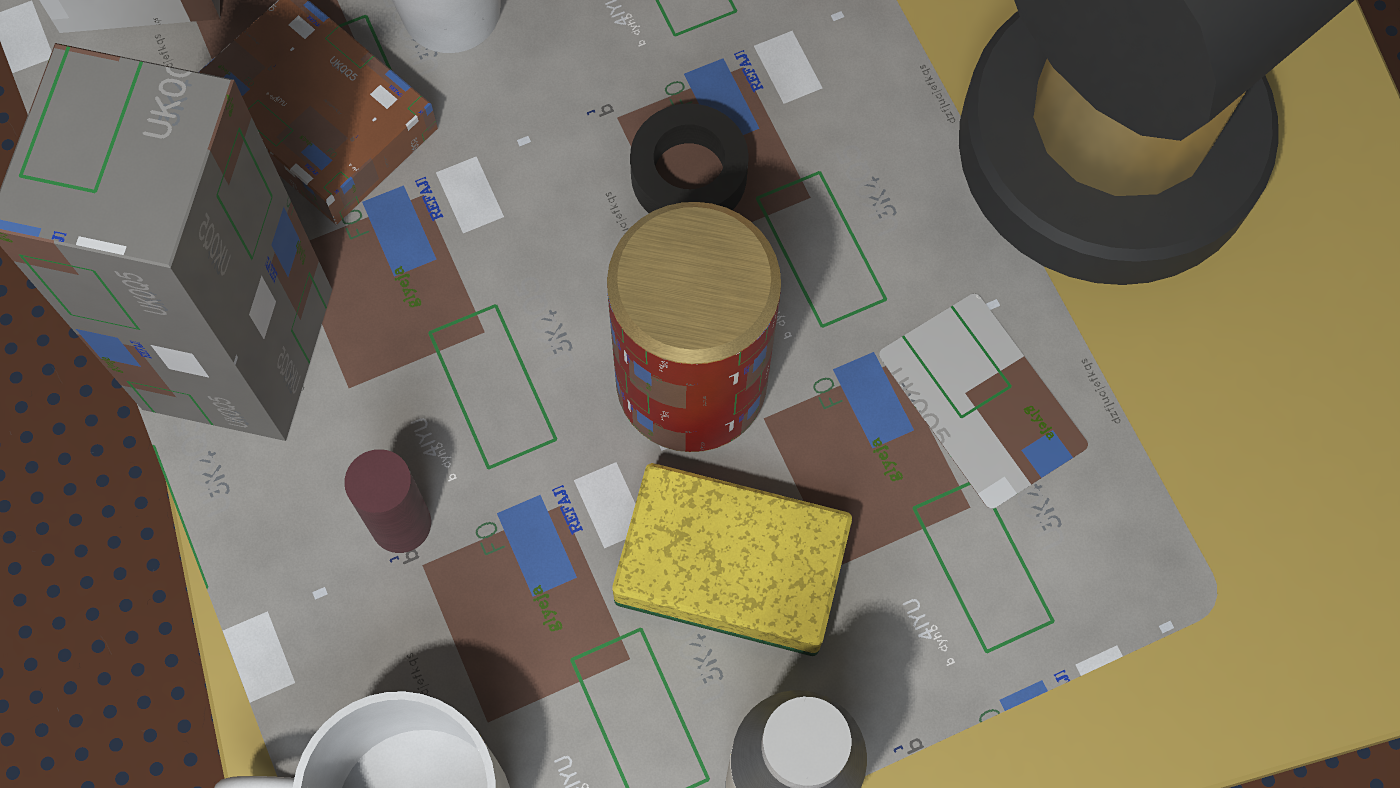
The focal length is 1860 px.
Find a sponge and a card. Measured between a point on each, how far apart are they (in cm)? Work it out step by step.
Sponge: at (732, 559), depth: about 76.5 cm
Card: at (983, 400), depth: about 81.7 cm
Offset across the image: about 12.9 cm
Depth offset = 81.7 - 76.5 = 5.2 cm
Straight-line distance = sqrt(offset across the image^2 + depth offset^2) = sqrt(12.9^2 + 5.2^2) = 13.9 cm
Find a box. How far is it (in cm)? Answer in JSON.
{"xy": [166, 239], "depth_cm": 62.5}
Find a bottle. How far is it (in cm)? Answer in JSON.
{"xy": [797, 745], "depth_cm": 63.2}
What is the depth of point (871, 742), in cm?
76.9
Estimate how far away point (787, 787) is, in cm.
64.6
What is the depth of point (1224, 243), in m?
0.835
